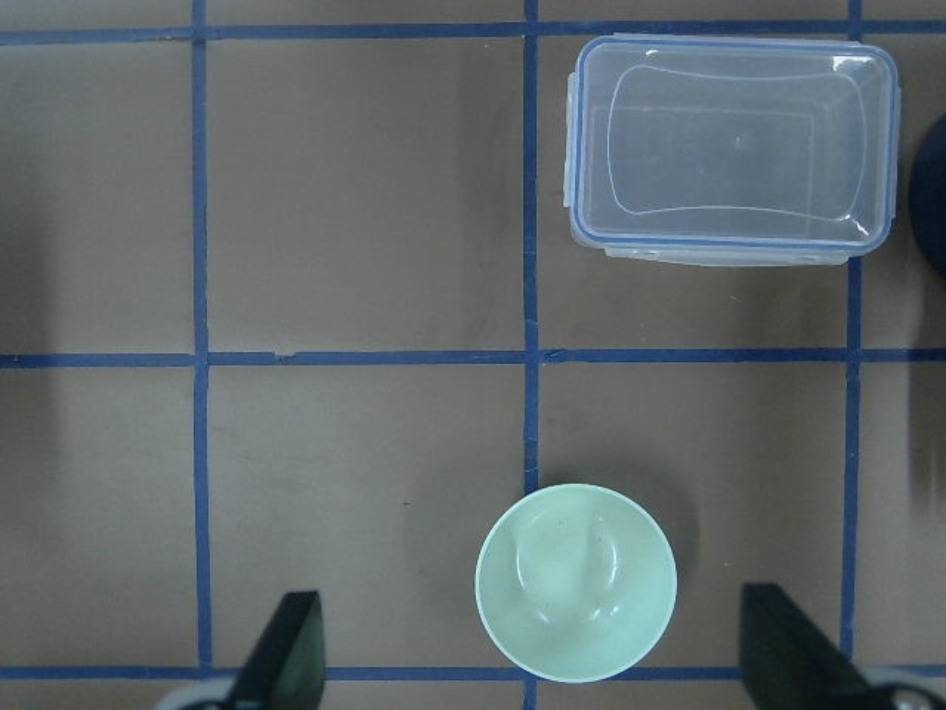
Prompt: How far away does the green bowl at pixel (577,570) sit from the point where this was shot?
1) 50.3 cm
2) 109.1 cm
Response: 1)

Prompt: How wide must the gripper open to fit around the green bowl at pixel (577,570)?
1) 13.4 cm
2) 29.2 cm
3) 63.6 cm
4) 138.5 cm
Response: 1)

